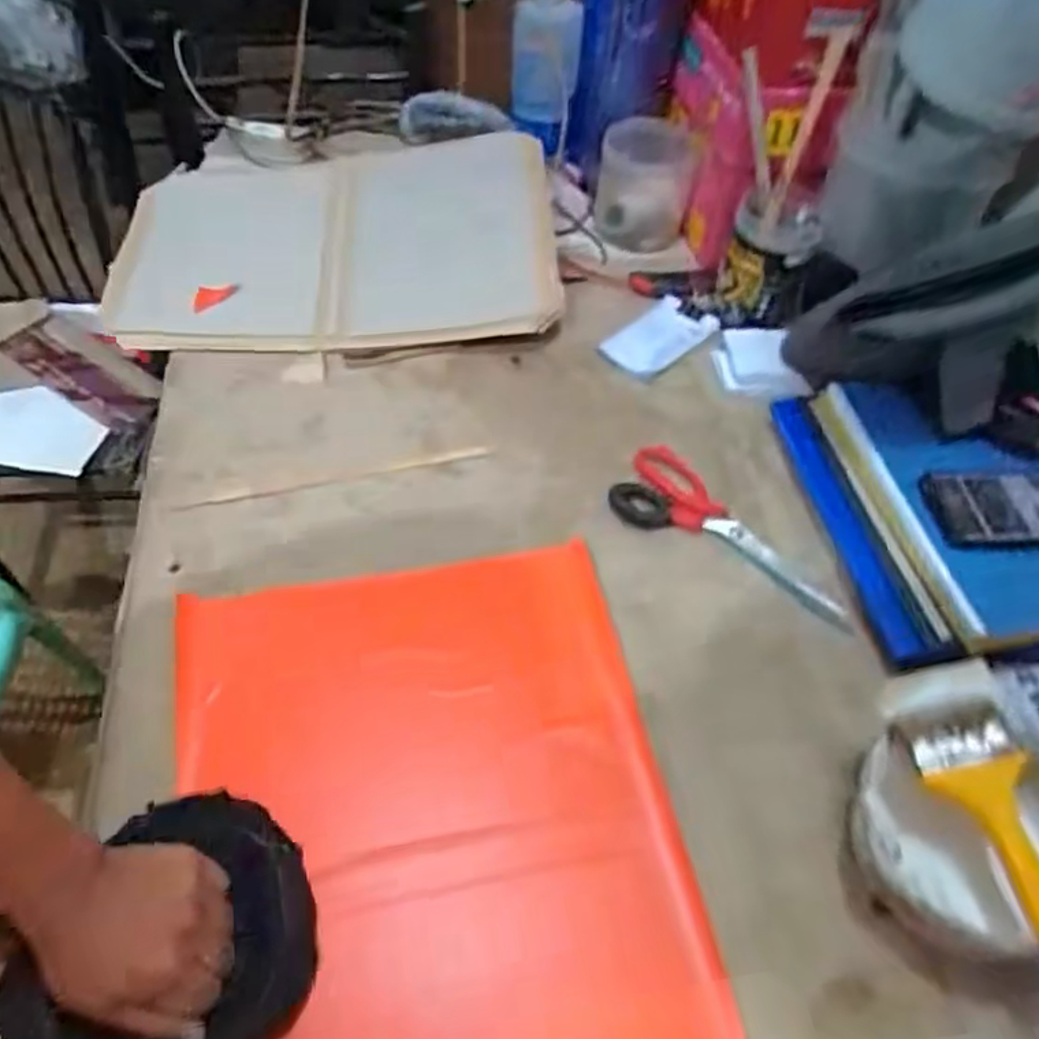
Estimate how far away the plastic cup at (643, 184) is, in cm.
99.6
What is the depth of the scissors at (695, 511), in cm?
71.8
